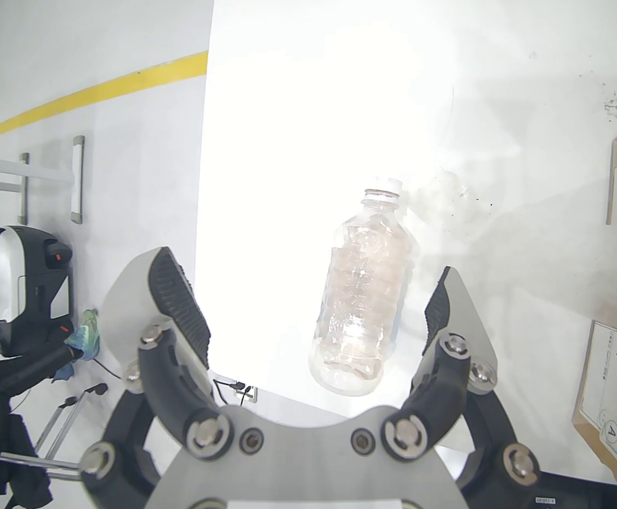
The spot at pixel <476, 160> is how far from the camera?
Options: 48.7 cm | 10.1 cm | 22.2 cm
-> 22.2 cm
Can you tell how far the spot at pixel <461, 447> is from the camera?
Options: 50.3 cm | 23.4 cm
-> 23.4 cm
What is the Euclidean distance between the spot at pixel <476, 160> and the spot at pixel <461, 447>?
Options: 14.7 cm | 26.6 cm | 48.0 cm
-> 26.6 cm
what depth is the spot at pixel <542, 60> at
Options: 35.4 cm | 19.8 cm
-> 19.8 cm
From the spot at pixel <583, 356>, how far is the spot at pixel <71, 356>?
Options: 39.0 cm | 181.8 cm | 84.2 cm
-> 181.8 cm
